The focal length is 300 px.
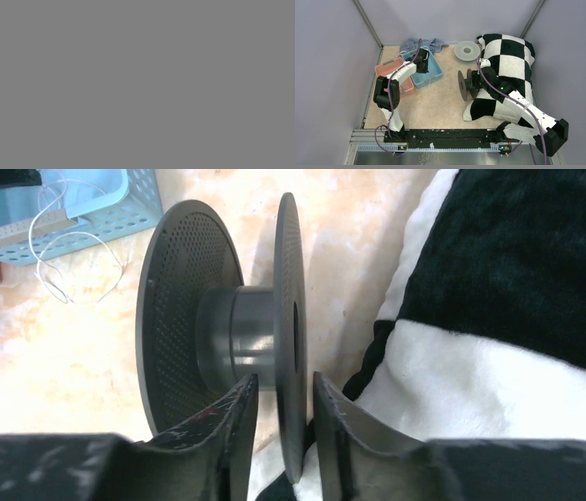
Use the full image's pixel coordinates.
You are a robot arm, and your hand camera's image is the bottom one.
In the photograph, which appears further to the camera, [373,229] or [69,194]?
[69,194]

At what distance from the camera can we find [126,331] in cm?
34.8

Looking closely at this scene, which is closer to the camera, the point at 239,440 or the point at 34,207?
the point at 239,440

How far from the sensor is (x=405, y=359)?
187mm

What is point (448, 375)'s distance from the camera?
16.1cm

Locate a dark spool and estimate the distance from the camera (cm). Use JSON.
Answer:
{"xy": [242, 335], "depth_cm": 18.9}

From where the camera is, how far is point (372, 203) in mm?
329

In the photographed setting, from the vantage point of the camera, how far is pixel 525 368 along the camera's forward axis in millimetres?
139

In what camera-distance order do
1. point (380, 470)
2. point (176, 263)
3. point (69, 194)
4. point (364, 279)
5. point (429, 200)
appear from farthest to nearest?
point (69, 194) > point (364, 279) > point (429, 200) > point (176, 263) > point (380, 470)

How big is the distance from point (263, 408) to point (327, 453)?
23.1cm

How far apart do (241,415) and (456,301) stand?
141 millimetres

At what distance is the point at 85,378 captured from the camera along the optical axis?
1.147ft

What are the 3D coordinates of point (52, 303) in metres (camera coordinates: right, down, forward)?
(-0.293, -0.041, 0.360)

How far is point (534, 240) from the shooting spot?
5.97 inches

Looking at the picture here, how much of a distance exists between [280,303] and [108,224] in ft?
0.871

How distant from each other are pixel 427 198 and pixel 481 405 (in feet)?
0.638

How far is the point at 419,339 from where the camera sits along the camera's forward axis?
7.27 inches

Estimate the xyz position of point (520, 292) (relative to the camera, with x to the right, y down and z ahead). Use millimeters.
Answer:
(114, -22, 148)
